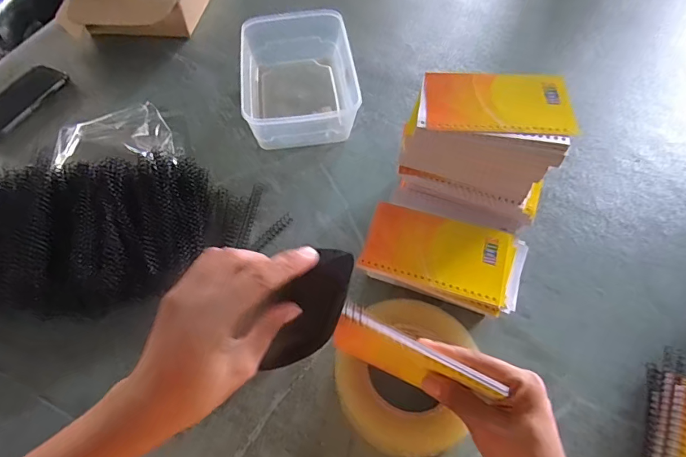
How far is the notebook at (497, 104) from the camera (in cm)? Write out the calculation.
Endpoints: (419, 100), (572, 106)
Physical size ~ 14.7 cm
Size in pixels = sqrt((572 - 419)**2 + (106 - 100)**2) = 153 px
Focal length ~ 430 px
Depth = focal length * physical size / size in pixels = 430 * 14.7 / 153 = 41.3 cm
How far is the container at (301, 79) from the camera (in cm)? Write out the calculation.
Endpoints: (300, 11), (300, 147)
Physical size ~ 20.1 cm
Size in pixels = 147 - 11 = 136 px
Depth = focal length * physical size / size in pixels = 430 * 20.1 / 136 = 63.6 cm
